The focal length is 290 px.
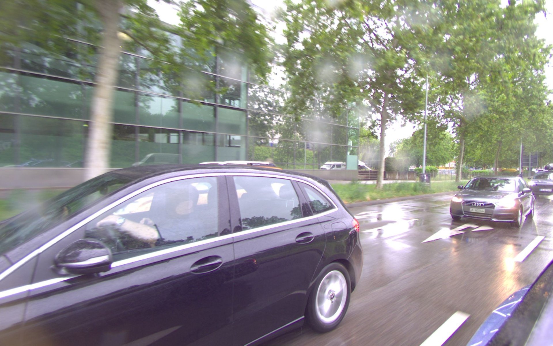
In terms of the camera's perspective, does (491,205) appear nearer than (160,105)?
Yes

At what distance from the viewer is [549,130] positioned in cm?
3275

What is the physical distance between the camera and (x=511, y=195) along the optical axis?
7.93 m

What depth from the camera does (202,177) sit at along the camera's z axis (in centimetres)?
206

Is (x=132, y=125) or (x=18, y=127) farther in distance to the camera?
(x=132, y=125)

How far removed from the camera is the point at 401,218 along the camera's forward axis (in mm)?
8928

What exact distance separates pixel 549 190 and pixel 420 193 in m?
7.35

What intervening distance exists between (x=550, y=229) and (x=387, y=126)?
45.7ft

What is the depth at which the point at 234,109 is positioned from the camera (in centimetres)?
2547

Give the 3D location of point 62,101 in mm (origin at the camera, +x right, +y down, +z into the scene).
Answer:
(-10654, -3354, 14519)

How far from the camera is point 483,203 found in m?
8.07

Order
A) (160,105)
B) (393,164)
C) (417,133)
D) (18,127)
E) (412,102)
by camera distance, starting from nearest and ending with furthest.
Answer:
1. (18,127)
2. (412,102)
3. (160,105)
4. (417,133)
5. (393,164)

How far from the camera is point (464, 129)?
1057 inches

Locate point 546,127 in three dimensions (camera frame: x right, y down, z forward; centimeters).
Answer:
(3136, -460, 3273)

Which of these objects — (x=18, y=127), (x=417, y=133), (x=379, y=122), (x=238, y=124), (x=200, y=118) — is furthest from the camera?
(x=238, y=124)

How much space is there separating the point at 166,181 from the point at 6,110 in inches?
643

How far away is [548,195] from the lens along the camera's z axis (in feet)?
58.4

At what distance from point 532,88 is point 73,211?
1234 inches

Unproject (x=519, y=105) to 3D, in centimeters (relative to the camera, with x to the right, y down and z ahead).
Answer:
(2280, -568, 2639)

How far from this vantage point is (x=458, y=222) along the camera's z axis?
8.41 meters

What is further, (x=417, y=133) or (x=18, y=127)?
(x=417, y=133)

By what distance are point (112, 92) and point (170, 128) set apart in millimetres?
10496

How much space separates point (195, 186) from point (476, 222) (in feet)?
30.3
